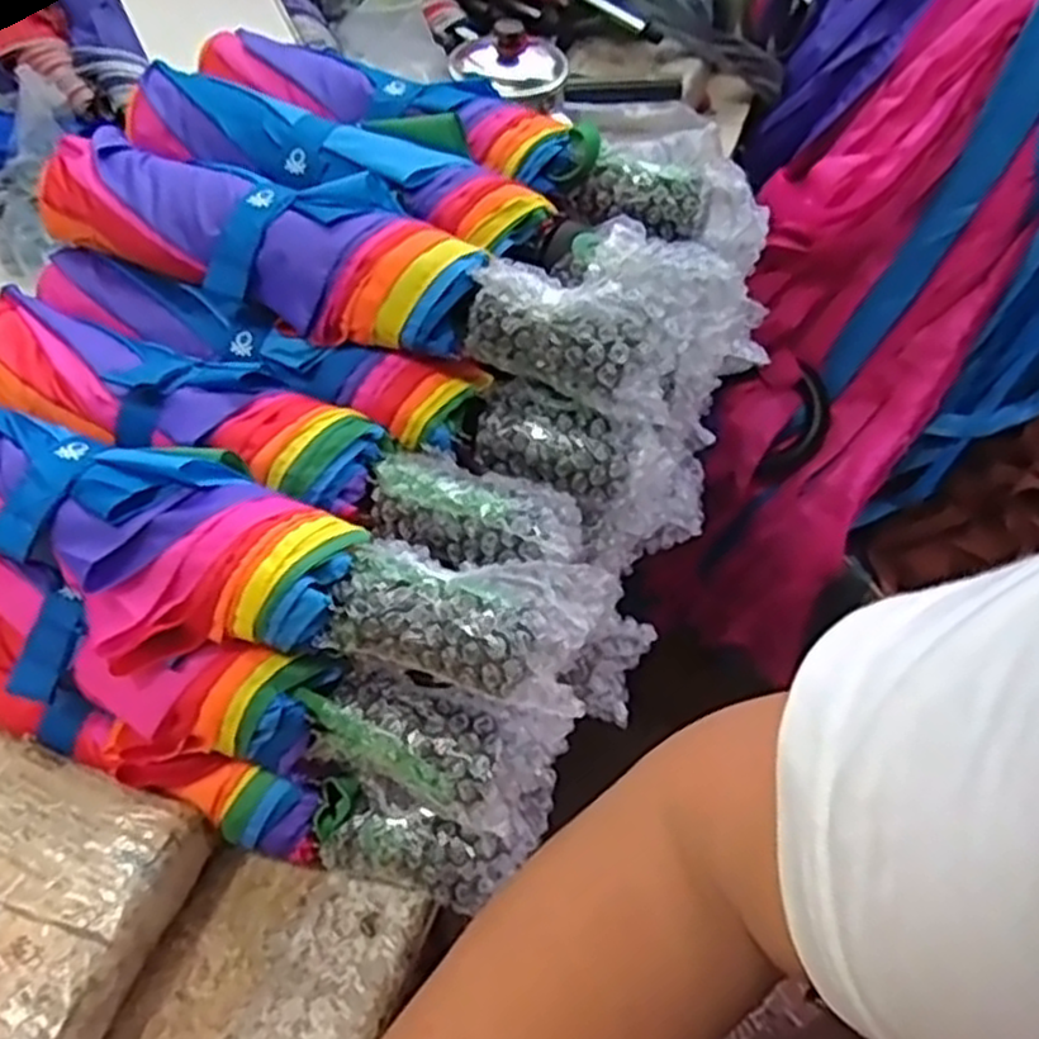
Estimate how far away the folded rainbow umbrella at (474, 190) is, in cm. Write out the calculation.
Edges: (127, 134), (761, 210)
True size ≈ 29.9 cm
Size in the image = √((761 - 127)² + (210 - 134)²) = 639 px
Focal length ≈ 910 px
Distance = focal length × true size / size in the image = 910 × 29.9 / 639 = 42.6 cm
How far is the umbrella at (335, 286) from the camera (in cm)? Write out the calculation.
Edges: (45, 222), (761, 319)
True size ≈ 31.9 cm
Size in the image = √((761 - 45)² + (319 - 222)²) = 723 px
Distance = focal length × true size / size in the image = 910 × 31.9 / 723 = 40.2 cm
